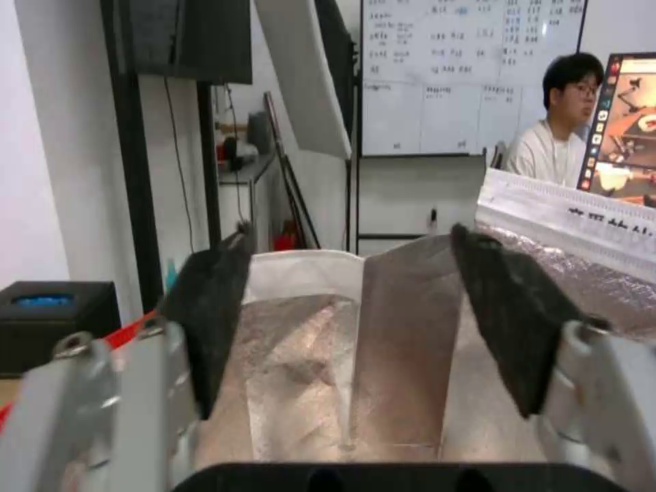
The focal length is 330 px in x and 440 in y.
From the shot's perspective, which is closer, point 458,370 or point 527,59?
point 458,370

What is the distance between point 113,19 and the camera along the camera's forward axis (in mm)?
600

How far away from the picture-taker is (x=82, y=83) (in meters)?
0.718

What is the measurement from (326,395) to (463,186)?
292.0 cm

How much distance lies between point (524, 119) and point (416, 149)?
0.903 metres

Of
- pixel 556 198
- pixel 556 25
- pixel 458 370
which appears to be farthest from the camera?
pixel 556 25

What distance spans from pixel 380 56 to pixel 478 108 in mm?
848

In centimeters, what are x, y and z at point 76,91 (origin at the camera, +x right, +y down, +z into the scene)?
(-53.7, -24.8, 70.4)

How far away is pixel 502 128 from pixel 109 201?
108.75 inches

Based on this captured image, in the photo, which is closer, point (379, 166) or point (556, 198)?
point (556, 198)

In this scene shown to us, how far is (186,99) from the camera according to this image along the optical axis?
1.198m

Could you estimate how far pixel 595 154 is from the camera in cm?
103.5

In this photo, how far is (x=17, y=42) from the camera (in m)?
0.586

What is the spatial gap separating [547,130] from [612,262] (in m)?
1.935

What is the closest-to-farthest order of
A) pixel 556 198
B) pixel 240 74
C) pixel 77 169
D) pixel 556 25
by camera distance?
1. pixel 556 198
2. pixel 77 169
3. pixel 240 74
4. pixel 556 25

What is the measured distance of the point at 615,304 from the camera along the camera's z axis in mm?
217

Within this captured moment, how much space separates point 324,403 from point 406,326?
9.7 cm

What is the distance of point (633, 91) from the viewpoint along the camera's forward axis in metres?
0.984

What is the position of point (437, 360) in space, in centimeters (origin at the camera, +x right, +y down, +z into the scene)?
(10.6, 8.3, 32.3)

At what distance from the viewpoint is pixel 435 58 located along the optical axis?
2.520 meters

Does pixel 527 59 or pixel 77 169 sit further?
pixel 527 59

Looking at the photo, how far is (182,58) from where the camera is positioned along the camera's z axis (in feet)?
2.606

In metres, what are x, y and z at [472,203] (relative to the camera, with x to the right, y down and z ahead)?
(1.287, -0.290, 2.959)
